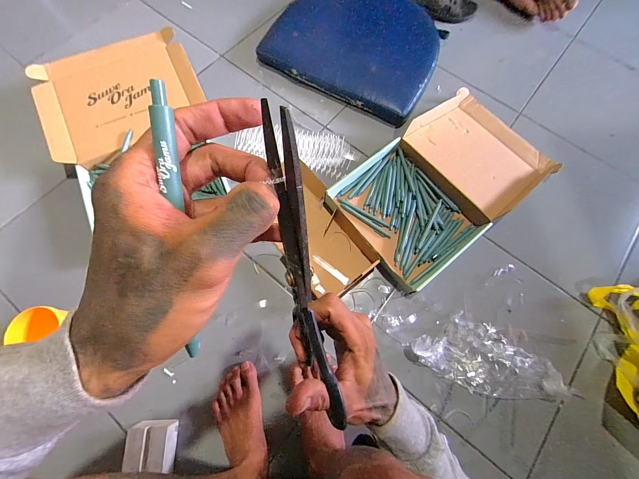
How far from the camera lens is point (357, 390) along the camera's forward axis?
0.23m

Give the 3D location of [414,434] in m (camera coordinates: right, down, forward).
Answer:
(0.090, 0.187, 0.259)

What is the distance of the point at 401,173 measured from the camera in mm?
677

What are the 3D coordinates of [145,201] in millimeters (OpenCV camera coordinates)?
(-79, -17, 123)

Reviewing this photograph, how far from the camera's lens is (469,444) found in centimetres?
51.7

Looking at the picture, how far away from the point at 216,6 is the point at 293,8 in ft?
0.95

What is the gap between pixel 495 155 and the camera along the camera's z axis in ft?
2.26

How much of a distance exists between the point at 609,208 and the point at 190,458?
1172 mm

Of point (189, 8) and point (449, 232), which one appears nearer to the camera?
point (449, 232)

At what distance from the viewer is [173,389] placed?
0.55m

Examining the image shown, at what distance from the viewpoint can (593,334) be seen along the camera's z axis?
567mm

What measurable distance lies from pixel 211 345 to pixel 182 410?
131 millimetres

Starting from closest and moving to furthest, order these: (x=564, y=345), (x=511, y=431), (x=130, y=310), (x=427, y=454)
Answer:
(x=130, y=310) → (x=427, y=454) → (x=511, y=431) → (x=564, y=345)

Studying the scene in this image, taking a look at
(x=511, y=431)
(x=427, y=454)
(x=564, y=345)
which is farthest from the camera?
(x=564, y=345)

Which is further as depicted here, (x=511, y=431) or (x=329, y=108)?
(x=329, y=108)

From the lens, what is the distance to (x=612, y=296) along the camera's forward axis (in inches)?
22.60

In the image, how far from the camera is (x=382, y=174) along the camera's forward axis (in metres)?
0.68

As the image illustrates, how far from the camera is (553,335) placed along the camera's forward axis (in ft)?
2.03

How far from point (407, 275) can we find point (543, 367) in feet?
1.00

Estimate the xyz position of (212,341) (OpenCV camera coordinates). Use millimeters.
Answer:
(-229, 217, 578)

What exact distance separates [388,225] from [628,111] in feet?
2.55

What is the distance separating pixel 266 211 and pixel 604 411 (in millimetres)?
774

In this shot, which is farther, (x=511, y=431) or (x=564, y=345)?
(x=564, y=345)
